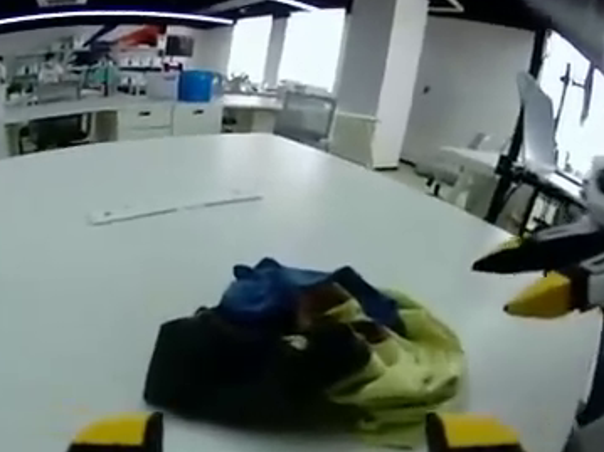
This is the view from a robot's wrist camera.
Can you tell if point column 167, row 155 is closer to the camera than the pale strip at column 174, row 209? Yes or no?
No

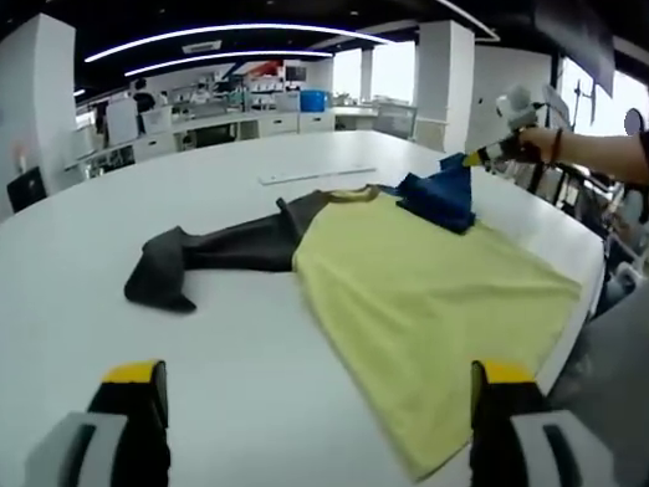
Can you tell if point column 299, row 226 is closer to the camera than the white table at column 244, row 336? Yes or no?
No

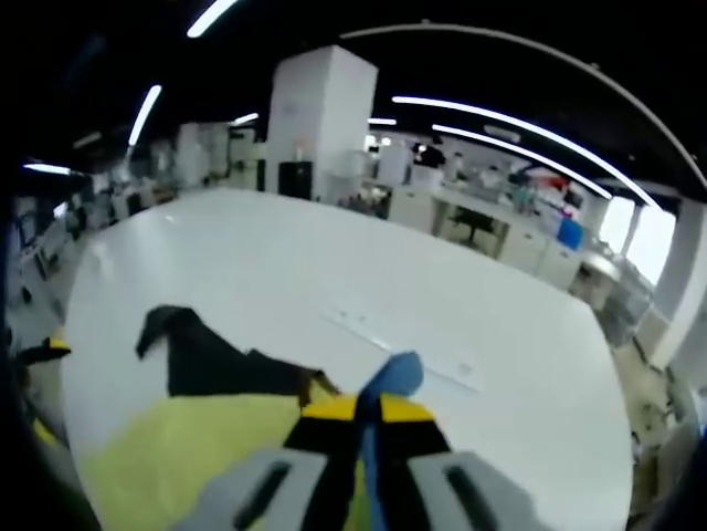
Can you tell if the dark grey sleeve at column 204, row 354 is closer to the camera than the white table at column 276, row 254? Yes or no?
Yes

